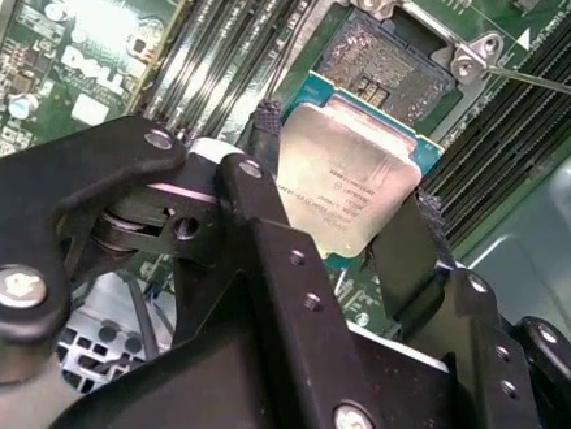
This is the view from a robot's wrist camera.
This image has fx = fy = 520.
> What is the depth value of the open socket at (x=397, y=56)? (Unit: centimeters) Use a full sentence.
Seen from the camera, the open socket at (x=397, y=56) lies at a depth of 20.1 centimeters.
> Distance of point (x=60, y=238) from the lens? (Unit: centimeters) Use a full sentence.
Relative to the camera, point (x=60, y=238) sits at a depth of 7.8 centimeters.
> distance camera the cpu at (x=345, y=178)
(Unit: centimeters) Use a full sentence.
In camera coordinates, the cpu at (x=345, y=178) has a depth of 14.6 centimeters.
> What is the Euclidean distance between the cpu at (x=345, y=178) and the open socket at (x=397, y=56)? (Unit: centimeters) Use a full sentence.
The segment joining the cpu at (x=345, y=178) and the open socket at (x=397, y=56) has a length of 8.0 centimeters.
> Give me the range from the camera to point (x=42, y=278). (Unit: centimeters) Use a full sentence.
The distance between the lens and point (x=42, y=278) is 6.4 centimeters.
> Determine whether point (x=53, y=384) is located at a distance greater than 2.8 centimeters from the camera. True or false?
True
